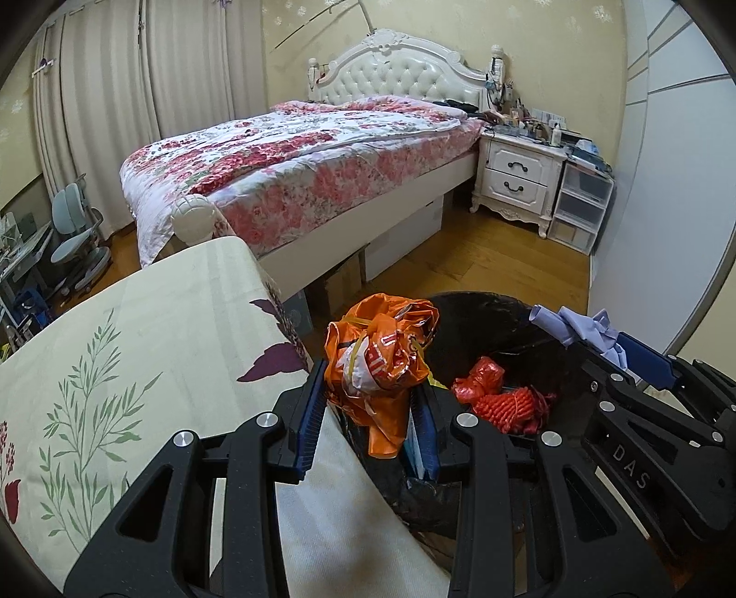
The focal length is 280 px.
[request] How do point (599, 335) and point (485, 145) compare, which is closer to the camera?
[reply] point (599, 335)
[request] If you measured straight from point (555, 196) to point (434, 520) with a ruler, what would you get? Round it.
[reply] 6 ft
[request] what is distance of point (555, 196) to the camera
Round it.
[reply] 4 ft
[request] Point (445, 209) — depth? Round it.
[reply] 5 ft
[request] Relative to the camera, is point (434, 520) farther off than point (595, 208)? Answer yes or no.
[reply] no
